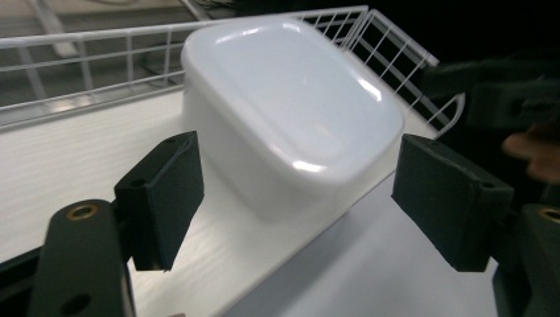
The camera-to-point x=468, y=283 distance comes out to 476 millimeters.
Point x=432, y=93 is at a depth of 224 millimeters.
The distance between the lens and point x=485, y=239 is 77 millimeters.
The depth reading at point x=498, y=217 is 75 millimeters.
